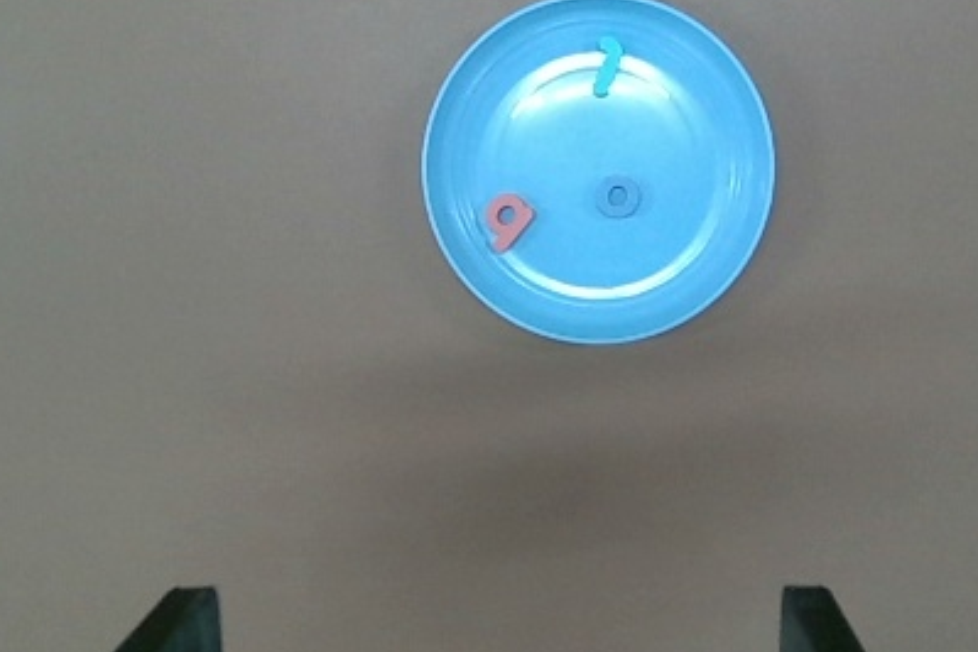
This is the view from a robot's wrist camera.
**Question:** how much do i slide the jaws over and up or down so they're lined up on the blue plate at pixel (481, 94)
**Answer:** Shift 0.038 metres to the left and 0.116 metres up.

**Question:** What distance is the blue plate at pixel (481, 94) from the camera at?
**Answer:** Maybe 0.544 metres.

